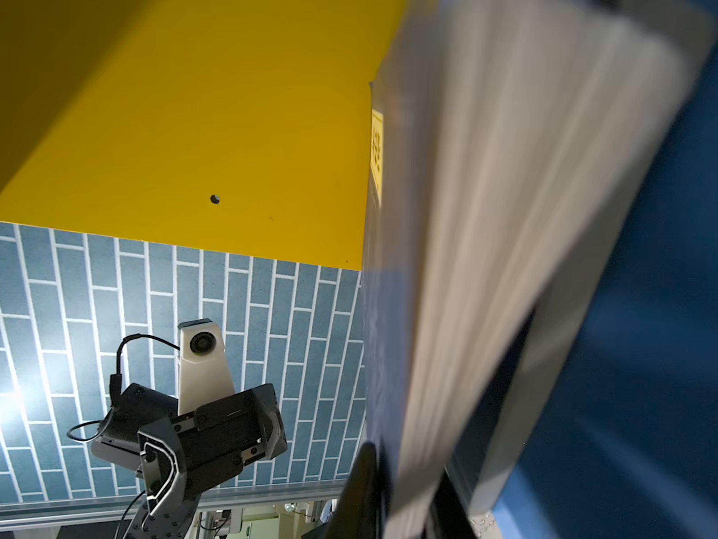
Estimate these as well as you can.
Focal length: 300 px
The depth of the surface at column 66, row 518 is 27.5 inches.
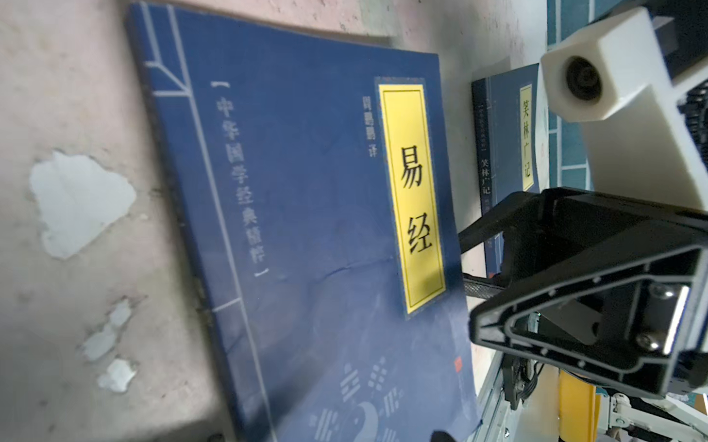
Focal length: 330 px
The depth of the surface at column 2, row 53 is 2.3 inches.
